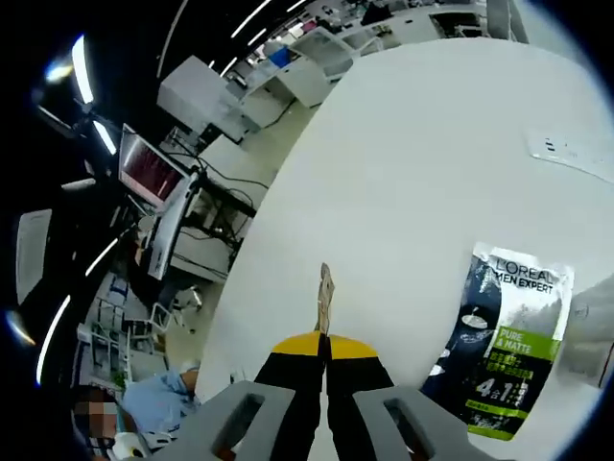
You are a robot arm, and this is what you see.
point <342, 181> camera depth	11 inches
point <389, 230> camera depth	8 inches
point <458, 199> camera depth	7 inches
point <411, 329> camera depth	6 inches
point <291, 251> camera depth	11 inches
